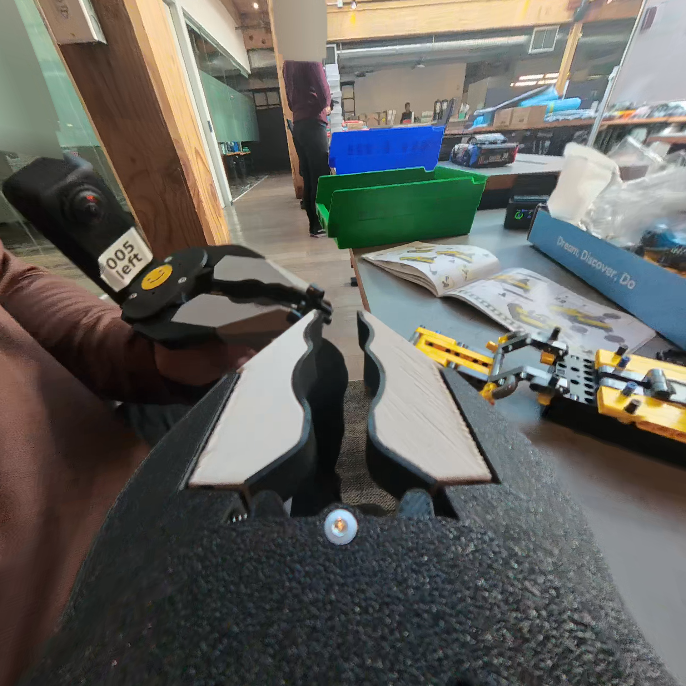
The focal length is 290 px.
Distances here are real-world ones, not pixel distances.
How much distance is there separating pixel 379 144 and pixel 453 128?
5.377 metres

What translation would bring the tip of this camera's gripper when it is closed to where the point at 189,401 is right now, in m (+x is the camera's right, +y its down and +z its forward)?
(-0.149, 0.071, 0.128)

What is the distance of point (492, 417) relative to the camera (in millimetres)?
79

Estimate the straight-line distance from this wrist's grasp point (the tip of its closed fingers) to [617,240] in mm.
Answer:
376

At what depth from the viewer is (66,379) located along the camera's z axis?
223 millimetres

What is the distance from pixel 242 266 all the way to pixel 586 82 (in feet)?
22.295

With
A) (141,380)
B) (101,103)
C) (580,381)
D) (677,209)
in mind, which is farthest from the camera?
(101,103)

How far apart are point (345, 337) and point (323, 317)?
4.376ft

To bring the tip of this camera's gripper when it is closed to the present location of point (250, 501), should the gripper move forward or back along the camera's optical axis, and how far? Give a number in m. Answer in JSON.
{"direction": "back", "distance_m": 0.090}

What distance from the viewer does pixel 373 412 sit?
0.261 ft

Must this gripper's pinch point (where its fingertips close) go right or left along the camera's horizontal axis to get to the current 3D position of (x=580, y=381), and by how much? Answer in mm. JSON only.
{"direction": "right", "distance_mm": 170}

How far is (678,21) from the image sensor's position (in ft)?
6.674

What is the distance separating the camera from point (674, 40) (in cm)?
209.3

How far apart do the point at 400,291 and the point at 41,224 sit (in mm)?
341

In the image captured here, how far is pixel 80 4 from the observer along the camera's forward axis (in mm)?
488

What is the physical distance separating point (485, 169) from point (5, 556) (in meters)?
1.029

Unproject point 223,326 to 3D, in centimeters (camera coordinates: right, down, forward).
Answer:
(-7.0, -1.0, 16.9)

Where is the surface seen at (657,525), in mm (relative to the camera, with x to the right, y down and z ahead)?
(168, 98, 154)

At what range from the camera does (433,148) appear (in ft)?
2.409

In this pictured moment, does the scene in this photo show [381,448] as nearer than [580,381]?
Yes

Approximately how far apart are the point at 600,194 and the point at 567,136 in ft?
11.529

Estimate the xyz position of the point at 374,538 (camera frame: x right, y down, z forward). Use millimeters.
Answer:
(6, 34, 50)

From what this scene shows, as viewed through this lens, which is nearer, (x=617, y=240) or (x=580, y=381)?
(x=580, y=381)

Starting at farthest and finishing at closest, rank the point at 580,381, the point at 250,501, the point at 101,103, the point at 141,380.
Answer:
the point at 101,103, the point at 141,380, the point at 580,381, the point at 250,501

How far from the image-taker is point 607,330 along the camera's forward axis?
291 millimetres

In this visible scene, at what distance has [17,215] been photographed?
8.342 ft

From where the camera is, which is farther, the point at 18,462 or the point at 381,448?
the point at 18,462
